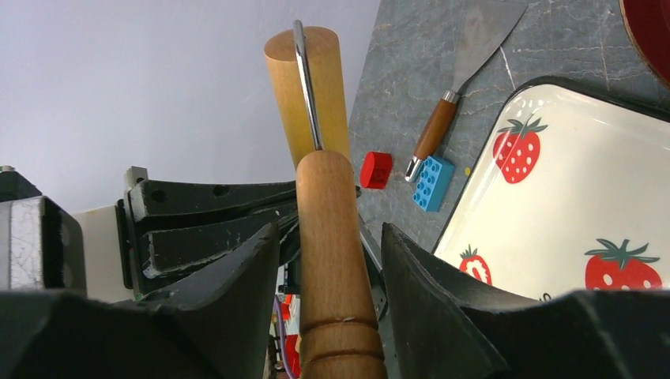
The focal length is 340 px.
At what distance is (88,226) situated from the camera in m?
0.173

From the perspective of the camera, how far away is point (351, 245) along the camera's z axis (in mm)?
130

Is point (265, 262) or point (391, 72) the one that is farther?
point (391, 72)

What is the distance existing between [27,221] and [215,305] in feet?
0.356

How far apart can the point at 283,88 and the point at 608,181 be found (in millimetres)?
241

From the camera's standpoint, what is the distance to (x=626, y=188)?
235 mm

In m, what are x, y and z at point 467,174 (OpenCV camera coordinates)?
(0.154, -0.018, 0.392)

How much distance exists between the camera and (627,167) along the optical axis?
0.235 metres

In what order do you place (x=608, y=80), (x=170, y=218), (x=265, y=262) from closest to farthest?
(x=265, y=262), (x=170, y=218), (x=608, y=80)

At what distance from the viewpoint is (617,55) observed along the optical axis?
249mm

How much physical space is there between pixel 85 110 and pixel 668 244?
2.677ft

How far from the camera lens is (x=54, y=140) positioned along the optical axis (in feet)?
2.114

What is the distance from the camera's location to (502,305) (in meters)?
0.061

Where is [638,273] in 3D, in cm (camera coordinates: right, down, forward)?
(20.4, 5.5, 22.7)

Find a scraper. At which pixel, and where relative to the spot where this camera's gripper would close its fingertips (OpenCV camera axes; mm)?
(466,47), offset (156, -184, 246)

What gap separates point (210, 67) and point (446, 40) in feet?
1.451

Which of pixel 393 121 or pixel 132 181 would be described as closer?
pixel 132 181

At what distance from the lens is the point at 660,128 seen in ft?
0.707
